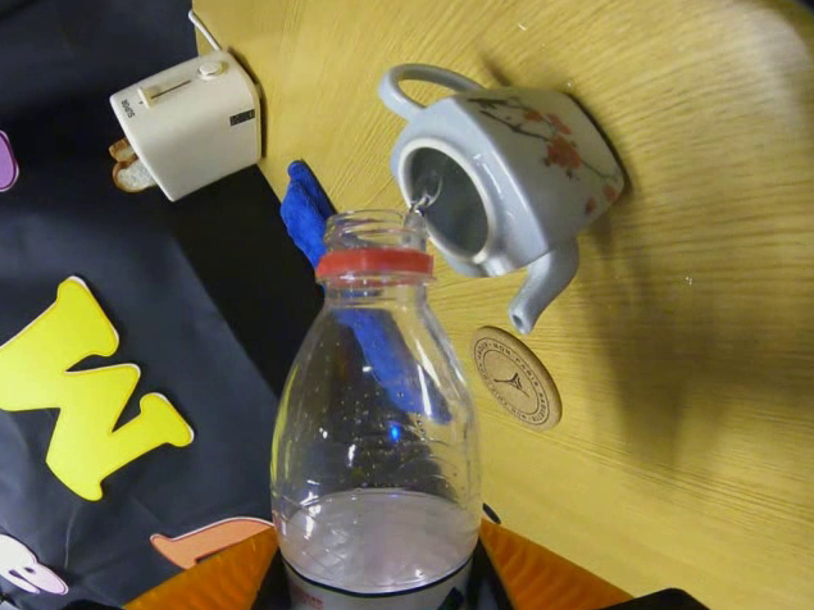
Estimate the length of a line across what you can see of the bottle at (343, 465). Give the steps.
Real size ~ 5.1 cm
Edge pixels: (272, 469), (474, 459)
Size in pixels = sqrt((474 - 272)**2 + (469 - 459)**2) = 202 px
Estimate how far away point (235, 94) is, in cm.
30.9
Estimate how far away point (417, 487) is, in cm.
9.1
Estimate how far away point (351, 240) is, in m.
0.10
